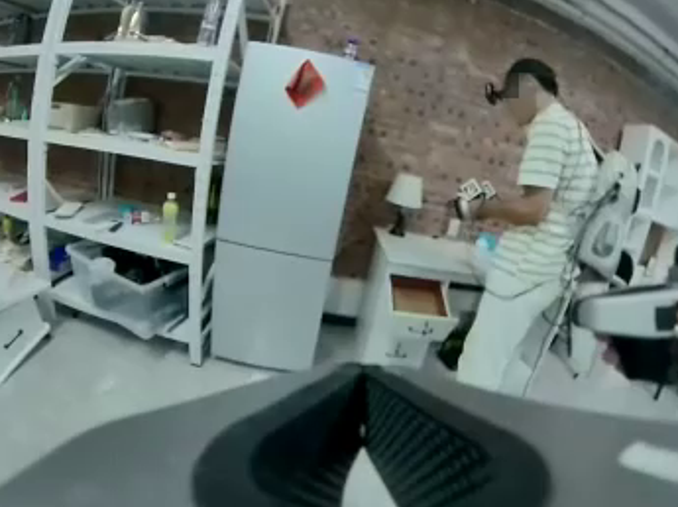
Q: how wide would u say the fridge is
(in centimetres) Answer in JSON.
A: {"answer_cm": 54}
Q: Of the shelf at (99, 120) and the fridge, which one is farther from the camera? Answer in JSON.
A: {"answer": "shelf"}
